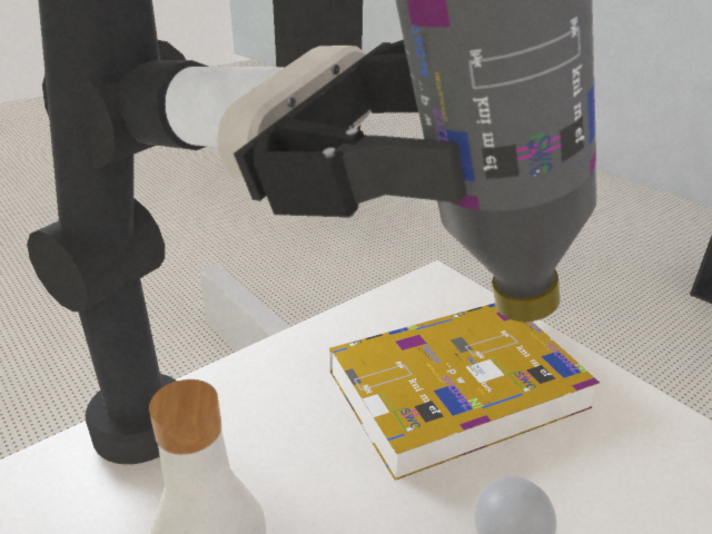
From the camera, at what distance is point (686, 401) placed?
1.85 meters

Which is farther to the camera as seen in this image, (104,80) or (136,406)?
(136,406)

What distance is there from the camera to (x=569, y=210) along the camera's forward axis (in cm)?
23.2

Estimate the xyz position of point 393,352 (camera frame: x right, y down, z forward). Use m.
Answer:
(0.037, 0.084, 0.610)

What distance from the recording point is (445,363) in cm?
59.7

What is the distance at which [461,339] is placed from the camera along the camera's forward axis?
0.63 meters

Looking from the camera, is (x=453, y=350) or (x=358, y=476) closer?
(x=358, y=476)

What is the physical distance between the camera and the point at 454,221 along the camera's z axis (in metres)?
0.25

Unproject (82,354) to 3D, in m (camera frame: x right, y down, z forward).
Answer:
(-0.876, 0.280, 1.993)

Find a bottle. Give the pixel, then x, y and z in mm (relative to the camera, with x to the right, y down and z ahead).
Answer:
[511,131], at (52, -45, 209)

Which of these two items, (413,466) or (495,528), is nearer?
(495,528)

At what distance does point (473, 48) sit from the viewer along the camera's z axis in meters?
0.19

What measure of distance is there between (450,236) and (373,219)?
0.36 m

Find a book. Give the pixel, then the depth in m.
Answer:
(456, 386), 0.571 m

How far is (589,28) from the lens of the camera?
0.20 m

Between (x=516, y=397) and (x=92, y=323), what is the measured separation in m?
0.36

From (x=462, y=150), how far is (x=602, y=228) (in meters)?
2.74

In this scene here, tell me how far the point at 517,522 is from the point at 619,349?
178.6 cm

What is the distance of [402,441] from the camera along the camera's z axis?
0.52m
